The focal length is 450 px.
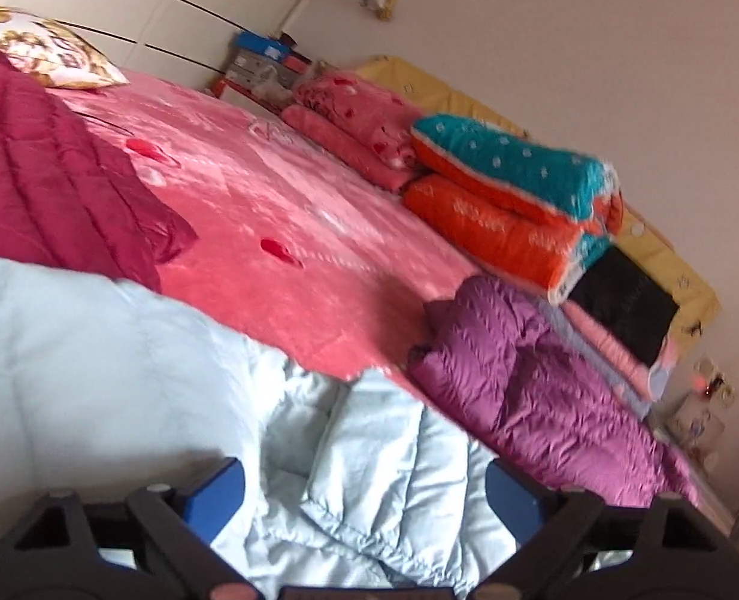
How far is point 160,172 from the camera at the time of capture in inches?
19.02

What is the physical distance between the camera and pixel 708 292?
1.392 metres

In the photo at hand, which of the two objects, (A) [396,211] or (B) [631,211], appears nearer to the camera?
(A) [396,211]

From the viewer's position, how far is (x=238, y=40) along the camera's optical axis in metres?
2.154

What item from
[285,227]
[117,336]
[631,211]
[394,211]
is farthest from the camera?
[631,211]

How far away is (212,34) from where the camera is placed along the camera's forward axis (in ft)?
6.794

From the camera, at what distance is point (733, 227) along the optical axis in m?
1.363

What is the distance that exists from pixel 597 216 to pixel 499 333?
0.994 metres

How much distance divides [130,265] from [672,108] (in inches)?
80.61

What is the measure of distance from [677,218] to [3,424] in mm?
1979

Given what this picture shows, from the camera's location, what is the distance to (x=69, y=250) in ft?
0.591

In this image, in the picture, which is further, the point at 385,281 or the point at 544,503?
the point at 385,281

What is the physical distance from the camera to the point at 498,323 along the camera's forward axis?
53.4 centimetres

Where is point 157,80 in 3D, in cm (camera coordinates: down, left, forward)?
(-65.5, 60.0, 108.0)

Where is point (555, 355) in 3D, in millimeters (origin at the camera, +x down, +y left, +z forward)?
(71, -252, 569)

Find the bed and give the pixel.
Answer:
(310, 227)

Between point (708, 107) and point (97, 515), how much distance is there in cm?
217.5

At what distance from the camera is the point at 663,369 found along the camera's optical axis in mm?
1212
